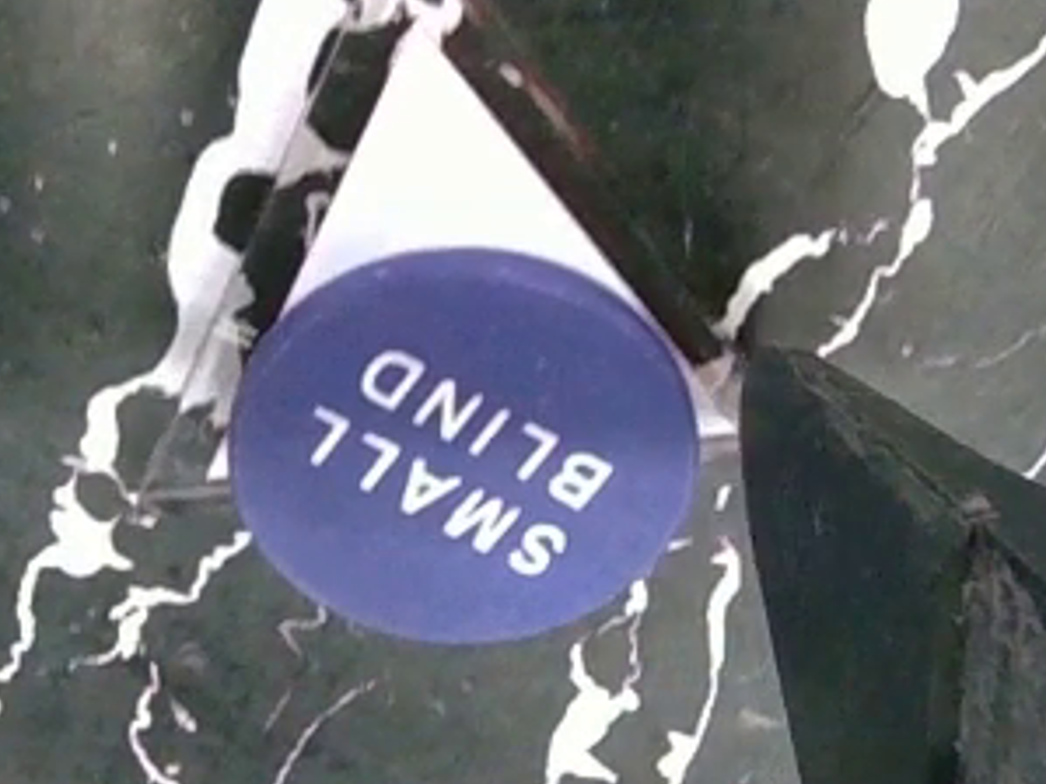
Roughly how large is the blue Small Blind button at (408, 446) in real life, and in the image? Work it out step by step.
Actual size ≈ 4.6 cm
Endpoints: (232, 446), (697, 446)
Size in the image = 697 - 232 = 465 px
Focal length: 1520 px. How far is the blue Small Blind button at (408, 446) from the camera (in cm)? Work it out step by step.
Depth = focal length * actual size / size in the image = 1520 * 4.6 / 465 = 15.0 cm
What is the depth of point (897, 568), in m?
0.10
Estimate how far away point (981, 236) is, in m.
0.15
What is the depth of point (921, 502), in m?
0.10
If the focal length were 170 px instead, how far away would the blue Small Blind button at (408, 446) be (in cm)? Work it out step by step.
Depth = focal length * actual size / size in the image = 170 * 4.6 / 465 = 1.7 cm
